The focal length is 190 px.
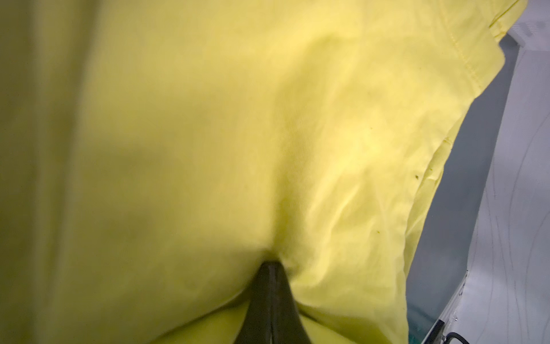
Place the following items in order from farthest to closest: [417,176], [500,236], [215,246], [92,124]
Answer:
[500,236]
[417,176]
[215,246]
[92,124]

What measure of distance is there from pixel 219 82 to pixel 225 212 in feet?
0.161

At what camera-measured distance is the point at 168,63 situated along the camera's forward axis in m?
0.059

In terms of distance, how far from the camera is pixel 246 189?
0.282ft

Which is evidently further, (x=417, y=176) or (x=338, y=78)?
(x=417, y=176)

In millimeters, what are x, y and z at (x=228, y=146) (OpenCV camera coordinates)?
(-18, -8, 77)

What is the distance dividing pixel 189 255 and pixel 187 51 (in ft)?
0.233

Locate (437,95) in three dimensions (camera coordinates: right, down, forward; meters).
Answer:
(0.111, -0.045, 0.129)

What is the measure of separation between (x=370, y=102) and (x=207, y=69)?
0.078m

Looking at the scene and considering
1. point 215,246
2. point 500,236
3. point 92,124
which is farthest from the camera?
point 500,236

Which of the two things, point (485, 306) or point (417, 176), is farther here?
point (485, 306)

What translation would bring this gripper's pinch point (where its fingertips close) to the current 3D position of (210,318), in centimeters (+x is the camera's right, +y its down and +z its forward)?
(-2.7, 1.0, -1.3)

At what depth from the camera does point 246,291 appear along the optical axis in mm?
90

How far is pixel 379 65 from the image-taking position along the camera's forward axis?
0.097 m

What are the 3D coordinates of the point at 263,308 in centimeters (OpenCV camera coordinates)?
(-0.3, 4.6, 6.8)

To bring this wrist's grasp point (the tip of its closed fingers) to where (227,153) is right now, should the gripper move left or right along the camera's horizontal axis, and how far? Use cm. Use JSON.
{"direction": "left", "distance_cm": 1.8}

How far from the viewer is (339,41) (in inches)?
3.24

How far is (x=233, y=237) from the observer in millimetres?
85

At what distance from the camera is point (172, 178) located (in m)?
0.072

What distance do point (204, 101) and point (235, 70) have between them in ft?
0.050

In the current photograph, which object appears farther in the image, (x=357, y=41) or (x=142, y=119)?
(x=357, y=41)

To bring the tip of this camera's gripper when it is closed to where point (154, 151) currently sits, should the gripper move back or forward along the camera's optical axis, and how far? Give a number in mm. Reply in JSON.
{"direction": "back", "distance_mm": 28}

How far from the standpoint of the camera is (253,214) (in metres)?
0.089

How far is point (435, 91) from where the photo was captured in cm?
12.7

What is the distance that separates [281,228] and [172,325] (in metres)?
0.057

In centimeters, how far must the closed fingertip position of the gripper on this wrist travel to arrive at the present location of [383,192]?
7.6

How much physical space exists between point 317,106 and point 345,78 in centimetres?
1.9
